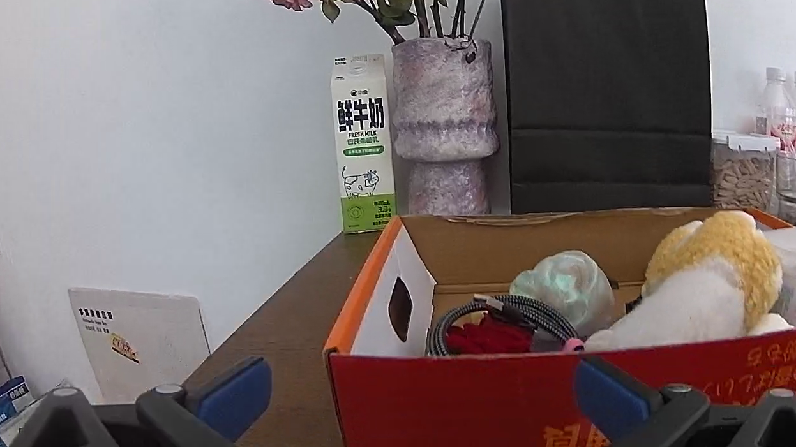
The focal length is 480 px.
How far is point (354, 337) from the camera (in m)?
0.208
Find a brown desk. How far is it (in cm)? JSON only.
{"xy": [293, 300], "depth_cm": 42.2}
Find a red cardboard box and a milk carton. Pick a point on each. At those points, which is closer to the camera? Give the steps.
Red cardboard box: pixel (513, 411), depth ~ 18.1 cm
Milk carton: pixel (362, 144), depth ~ 59.3 cm
Comparison: 18.1 < 59.3
Closer: red cardboard box
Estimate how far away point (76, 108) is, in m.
0.764
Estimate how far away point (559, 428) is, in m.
0.183
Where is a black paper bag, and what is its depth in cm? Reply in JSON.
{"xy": [606, 83], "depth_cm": 51.2}
